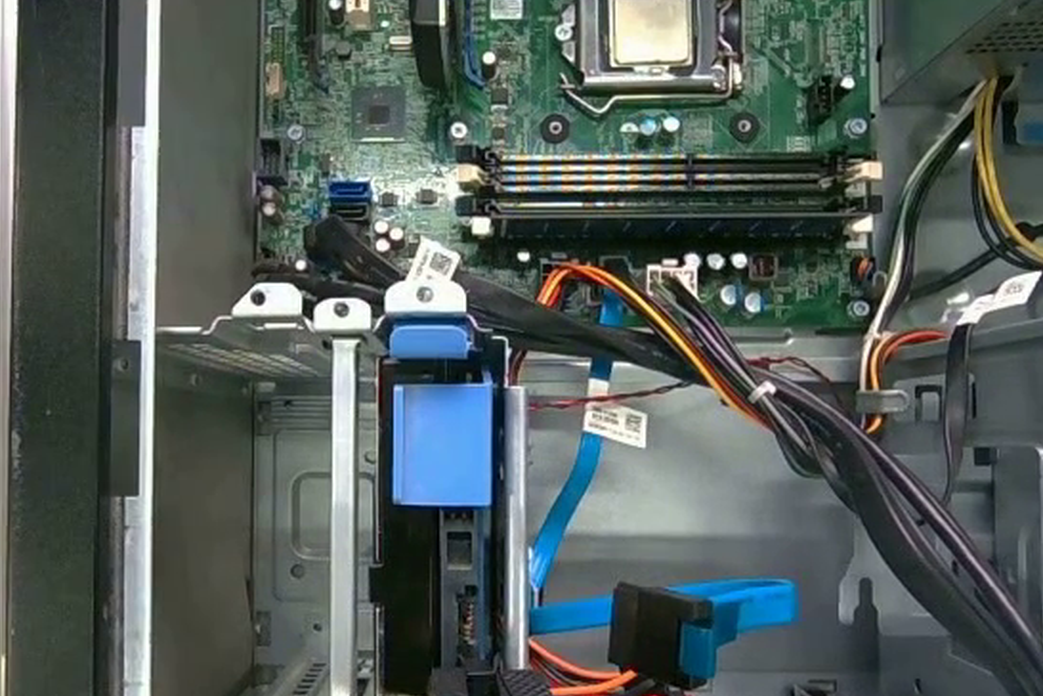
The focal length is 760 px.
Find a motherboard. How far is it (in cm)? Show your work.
Location: (644, 108)
Edge pixels: (262, 137), (872, 137)
Apparent size = 872 - 262 = 610 px
True size ≈ 24.5 cm
Distance from the camera = focal length * true size / apparent size = 760 * 24.5 / 610 = 30.5 cm
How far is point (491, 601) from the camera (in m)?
0.17
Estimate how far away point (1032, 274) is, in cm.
22.0
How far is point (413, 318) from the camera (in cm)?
16.4
